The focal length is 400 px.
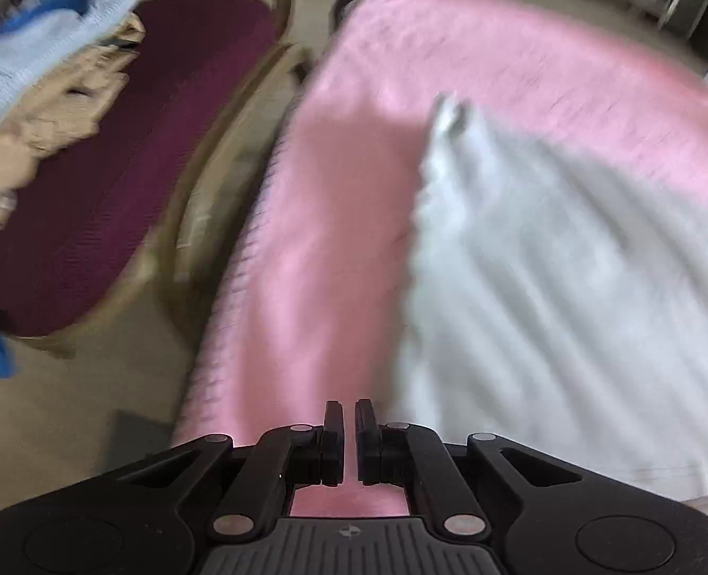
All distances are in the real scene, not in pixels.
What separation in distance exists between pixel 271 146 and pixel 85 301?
168 millimetres

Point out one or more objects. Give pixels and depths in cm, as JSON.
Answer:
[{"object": "maroon seat", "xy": [135, 165], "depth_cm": 20.2}, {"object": "pale grey garment", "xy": [576, 287], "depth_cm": 22.2}, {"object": "pink cloth-covered table", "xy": [326, 218], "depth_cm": 24.1}, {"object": "beige garment", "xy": [30, 153], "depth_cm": 17.5}]

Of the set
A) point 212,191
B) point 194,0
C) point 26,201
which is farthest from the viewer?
point 194,0

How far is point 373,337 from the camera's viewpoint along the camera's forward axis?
206 millimetres

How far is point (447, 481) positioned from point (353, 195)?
0.20m

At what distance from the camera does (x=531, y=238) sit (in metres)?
0.23

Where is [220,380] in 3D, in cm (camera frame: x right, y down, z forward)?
(-6.8, 4.7, 19.1)

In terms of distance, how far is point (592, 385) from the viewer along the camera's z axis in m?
0.19

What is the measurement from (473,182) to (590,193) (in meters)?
0.11

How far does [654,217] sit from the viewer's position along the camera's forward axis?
273 mm

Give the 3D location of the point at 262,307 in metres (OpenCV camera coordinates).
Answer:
(-0.049, 0.010, 0.211)

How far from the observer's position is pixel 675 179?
0.31 meters

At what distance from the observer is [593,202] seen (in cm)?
26.2

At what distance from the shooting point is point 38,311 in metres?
0.17

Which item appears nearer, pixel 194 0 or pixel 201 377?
pixel 201 377

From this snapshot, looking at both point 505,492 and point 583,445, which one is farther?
point 583,445

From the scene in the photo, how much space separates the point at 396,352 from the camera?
0.647 feet

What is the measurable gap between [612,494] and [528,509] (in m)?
0.02
